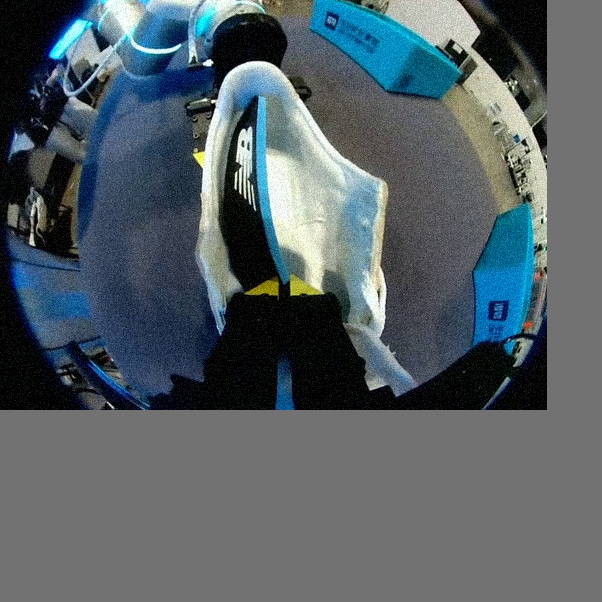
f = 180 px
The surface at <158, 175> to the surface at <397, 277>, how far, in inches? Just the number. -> 12.6
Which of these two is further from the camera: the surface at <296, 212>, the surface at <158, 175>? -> surface at <158, 175>
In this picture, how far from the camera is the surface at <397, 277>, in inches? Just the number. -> 7.0
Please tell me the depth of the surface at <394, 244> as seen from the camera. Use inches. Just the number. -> 7.4
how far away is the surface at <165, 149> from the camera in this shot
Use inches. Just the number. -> 7.5
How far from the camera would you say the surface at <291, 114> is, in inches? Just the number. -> 4.7
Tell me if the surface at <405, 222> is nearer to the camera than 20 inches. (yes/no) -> yes
